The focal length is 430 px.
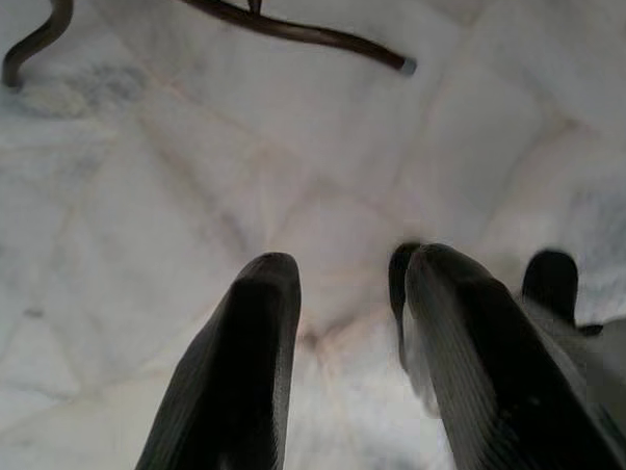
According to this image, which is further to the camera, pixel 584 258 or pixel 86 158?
pixel 86 158

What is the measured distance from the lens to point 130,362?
0.713 meters

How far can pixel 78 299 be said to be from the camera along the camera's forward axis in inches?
28.45

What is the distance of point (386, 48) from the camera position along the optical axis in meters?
0.600

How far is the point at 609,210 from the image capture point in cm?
60.5

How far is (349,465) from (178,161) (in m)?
0.561

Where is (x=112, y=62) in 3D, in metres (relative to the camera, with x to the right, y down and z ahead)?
(-0.331, -0.285, 0.708)

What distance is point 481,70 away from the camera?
62.9 cm

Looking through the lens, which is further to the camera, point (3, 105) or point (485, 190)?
point (3, 105)

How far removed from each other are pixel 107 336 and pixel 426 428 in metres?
0.543

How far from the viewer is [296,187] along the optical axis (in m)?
0.676

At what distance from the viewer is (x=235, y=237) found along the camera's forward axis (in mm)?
689

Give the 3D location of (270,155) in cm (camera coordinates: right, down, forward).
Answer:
(-6.7, -12.7, 68.0)

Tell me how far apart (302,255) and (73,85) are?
481 mm

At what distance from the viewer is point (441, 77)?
63.9 cm

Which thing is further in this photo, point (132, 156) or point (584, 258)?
point (132, 156)

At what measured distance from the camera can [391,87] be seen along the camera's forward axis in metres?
0.651

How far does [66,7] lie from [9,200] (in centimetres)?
38.8

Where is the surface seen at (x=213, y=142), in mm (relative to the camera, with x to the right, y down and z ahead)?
(-160, -149, 689)

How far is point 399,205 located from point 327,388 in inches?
12.25

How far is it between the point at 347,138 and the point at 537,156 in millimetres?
283
